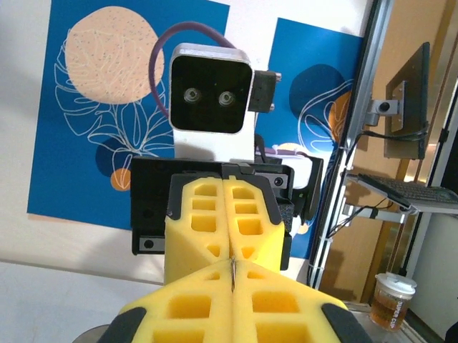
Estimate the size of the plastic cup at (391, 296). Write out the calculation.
Physical size ≈ 14.4 cm
Opposite edges: (382, 326), (398, 275)
Size in the image = √((398 − 382)² + (326 − 275)²) = 53 px
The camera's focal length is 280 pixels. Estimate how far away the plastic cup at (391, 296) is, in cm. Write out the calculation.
Depth = focal length × physical size ÷ size in the image = 280 × 14.4 ÷ 53 = 76.1 cm
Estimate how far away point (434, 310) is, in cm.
217.1
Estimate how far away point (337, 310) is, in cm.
6.1
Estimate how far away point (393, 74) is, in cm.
85.3
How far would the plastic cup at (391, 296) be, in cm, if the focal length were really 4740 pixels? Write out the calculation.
Depth = focal length × physical size ÷ size in the image = 4740 × 14.4 ÷ 53 = 1287.8 cm
